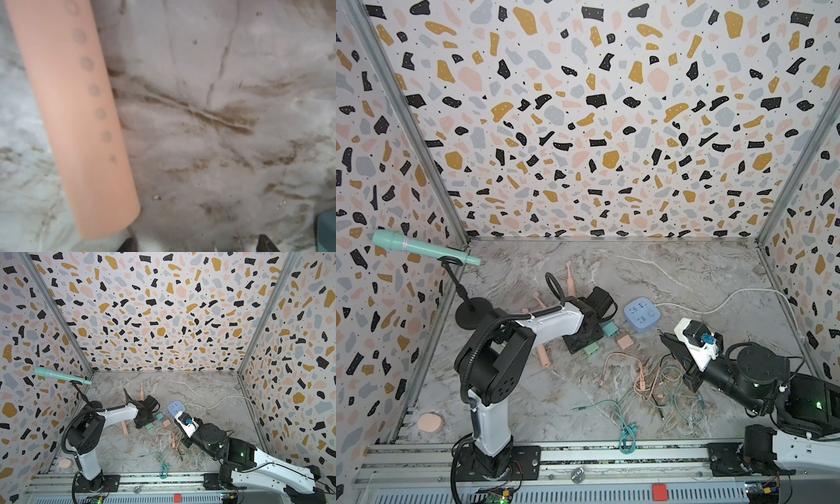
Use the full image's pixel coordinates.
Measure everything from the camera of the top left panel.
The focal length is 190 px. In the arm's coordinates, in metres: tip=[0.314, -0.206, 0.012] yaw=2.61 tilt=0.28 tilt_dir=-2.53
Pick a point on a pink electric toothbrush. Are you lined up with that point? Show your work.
Pink electric toothbrush: at (73, 95)
Where the gripper would land: (193, 244)
Offset right in the picture ≈ -0.040 m
Offset up in the picture ≈ 0.069 m
Picture right, in the arm's axes = (cos(yaw), sin(yaw)) = (cos(2.61), sin(2.61)) = (-0.862, 0.507)
Picture up, in the arm's axes = (-sin(yaw), cos(yaw)) = (-0.507, -0.862)
Move = offset right × picture right + offset up × picture up = -0.040 × (-0.862, 0.507) + 0.069 × (-0.507, -0.862) = (-0.001, -0.080) m
New position = tip + move = (0.314, -0.206) + (-0.001, -0.080) = (0.313, -0.286) m
Length of the move = √((-0.001)² + (-0.080)²) = 0.080 m
Lined up (within 0.02 m)? 0.080 ≥ 0.02, so no
